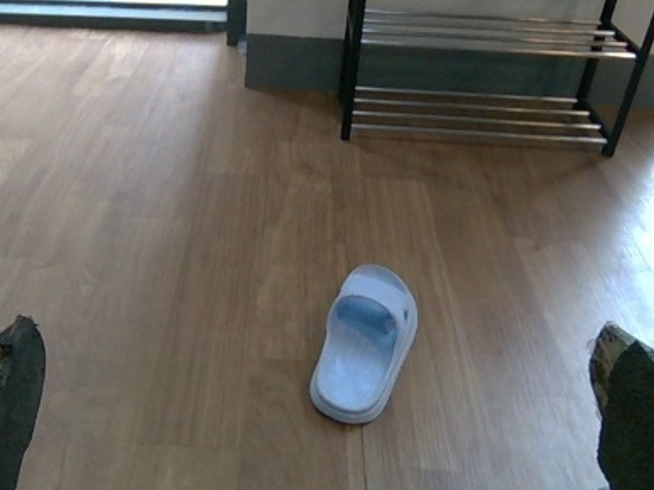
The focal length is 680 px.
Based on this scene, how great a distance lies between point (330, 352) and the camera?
750mm

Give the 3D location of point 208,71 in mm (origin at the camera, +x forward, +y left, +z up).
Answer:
(1488, 267, 392)

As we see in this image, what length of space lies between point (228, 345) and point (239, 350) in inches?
0.54

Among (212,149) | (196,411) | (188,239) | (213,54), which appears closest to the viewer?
(196,411)

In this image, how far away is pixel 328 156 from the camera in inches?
46.34

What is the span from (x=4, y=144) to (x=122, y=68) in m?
0.411

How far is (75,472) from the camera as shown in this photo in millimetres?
642

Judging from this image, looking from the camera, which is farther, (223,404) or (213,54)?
(213,54)

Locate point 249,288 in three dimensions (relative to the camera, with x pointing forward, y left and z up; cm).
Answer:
(87.5, 10.2, -5.5)

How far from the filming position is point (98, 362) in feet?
2.471

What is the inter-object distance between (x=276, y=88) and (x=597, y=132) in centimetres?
63.5

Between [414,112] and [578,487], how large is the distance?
825 mm

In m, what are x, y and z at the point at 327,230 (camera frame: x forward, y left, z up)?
(0.989, 0.002, 0.022)

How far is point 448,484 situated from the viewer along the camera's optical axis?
0.677 m

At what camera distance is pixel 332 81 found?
55.26 inches

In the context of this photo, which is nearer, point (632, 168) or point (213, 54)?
point (632, 168)

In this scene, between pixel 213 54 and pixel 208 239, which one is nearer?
pixel 208 239

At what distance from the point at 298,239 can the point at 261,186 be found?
156 mm

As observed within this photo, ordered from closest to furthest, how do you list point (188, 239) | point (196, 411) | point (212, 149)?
point (196, 411) < point (188, 239) < point (212, 149)

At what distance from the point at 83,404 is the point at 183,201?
403 mm

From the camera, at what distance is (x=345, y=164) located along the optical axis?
1157 millimetres

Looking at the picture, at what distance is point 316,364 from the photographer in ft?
2.588

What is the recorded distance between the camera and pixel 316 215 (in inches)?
40.19
